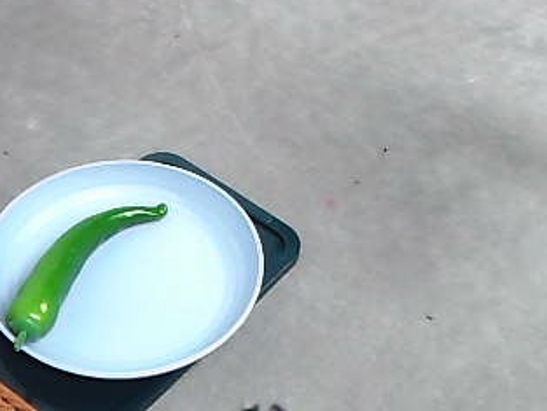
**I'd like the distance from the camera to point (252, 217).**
Roughly 654 mm from the viewpoint.

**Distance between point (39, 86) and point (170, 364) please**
About 342 mm, straight-line.

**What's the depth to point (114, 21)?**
Roughly 829 mm from the viewpoint.

